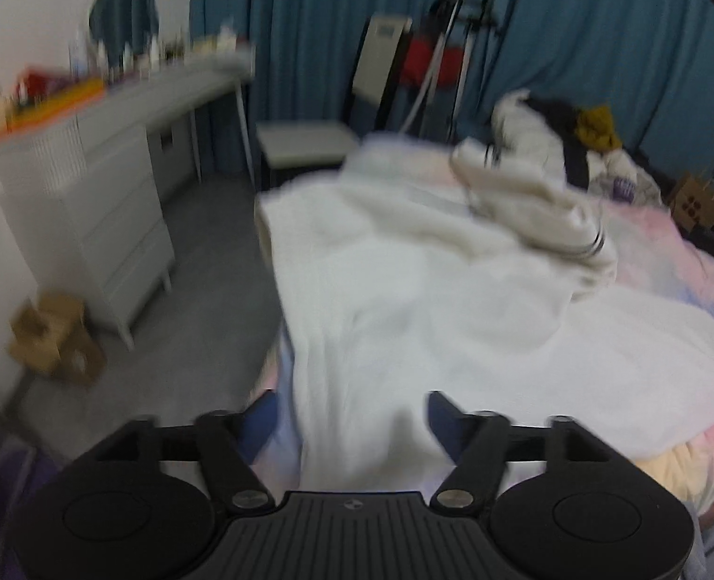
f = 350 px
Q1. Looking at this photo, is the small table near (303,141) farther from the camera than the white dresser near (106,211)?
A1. yes

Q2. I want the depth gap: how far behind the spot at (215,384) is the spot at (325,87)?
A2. approx. 21.0 inches

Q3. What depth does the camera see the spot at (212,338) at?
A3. approx. 44.9 inches

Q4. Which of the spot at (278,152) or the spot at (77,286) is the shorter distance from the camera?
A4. the spot at (77,286)

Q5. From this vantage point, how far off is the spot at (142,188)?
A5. approx. 38.5 inches

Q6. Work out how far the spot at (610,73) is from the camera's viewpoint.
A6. approx. 45.5 inches

